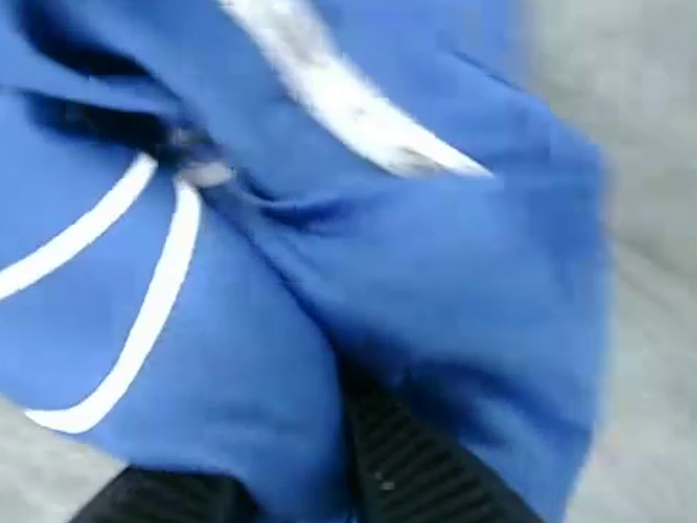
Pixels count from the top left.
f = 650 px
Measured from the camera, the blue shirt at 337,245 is 4.7 inches away.
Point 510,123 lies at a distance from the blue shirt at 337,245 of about 1.5 inches.
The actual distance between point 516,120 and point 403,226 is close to 1.1 inches.
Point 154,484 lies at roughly 3.6 inches from the camera.
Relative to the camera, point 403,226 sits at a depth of 4.6 inches.
